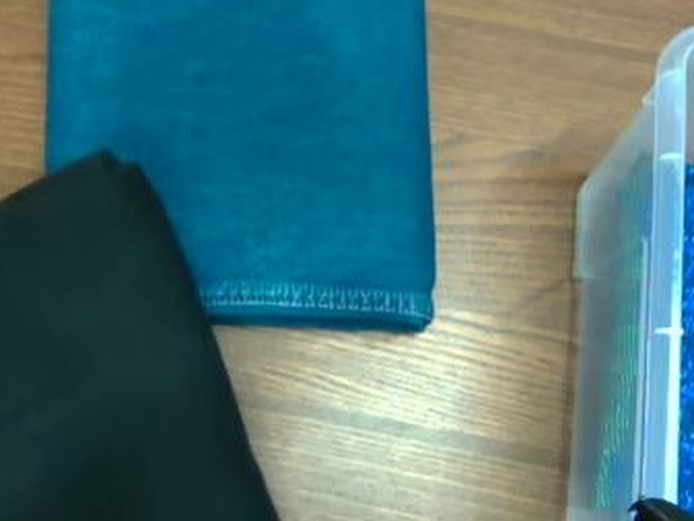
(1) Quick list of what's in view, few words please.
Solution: teal folded cloth, black cloth, clear plastic bin
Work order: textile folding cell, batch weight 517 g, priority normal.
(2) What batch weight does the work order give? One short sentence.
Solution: The batch weight is 517 g.
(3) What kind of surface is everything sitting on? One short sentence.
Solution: Everything is on a brown wood-grain surface.
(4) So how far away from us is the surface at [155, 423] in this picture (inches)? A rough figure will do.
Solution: 13
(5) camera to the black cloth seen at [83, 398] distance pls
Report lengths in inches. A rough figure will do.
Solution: 13
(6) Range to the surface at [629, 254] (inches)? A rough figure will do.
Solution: 14
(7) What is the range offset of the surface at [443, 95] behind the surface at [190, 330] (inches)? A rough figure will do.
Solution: 5
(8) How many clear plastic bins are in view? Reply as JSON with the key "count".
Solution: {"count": 1}
